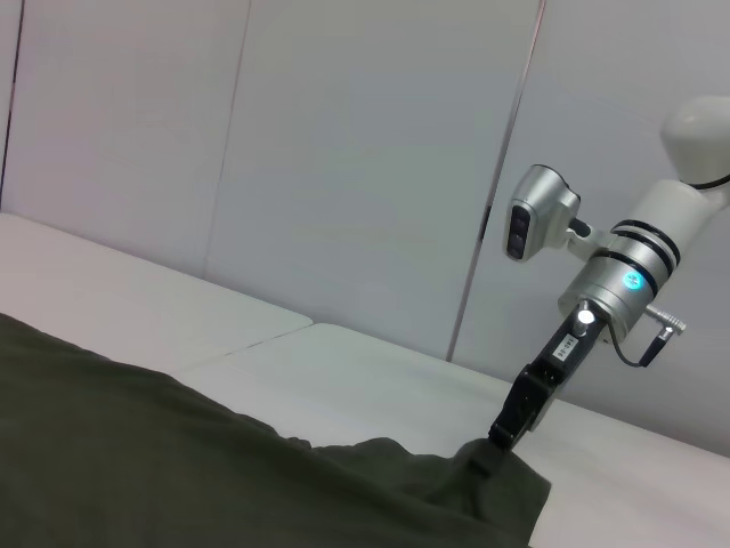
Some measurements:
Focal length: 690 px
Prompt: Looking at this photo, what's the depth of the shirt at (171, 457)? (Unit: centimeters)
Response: 47.2 cm

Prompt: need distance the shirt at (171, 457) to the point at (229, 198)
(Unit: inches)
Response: 20.1 in

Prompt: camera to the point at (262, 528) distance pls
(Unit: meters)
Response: 0.416 m

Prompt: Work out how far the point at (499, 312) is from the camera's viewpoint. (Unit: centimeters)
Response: 81.3 cm

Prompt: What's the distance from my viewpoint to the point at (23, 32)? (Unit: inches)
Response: 40.2 in

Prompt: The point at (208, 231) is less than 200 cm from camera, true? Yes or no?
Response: yes

